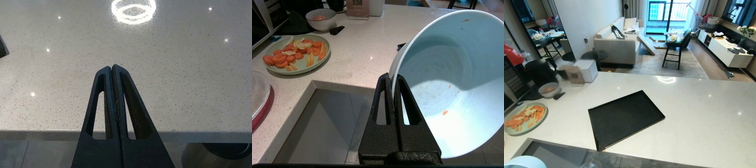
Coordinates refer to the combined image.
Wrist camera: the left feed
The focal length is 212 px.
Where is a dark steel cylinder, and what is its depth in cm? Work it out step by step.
Location: (212, 159)
Edges: (182, 164), (240, 164)
Apparent size = 240 - 182 = 58 px
Physical size ≈ 24.5 cm
Depth = focal length · physical size / apparent size = 212 · 24.5 / 58 = 89.6 cm
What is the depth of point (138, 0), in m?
0.56
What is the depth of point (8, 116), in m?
0.36
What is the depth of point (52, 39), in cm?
49.5
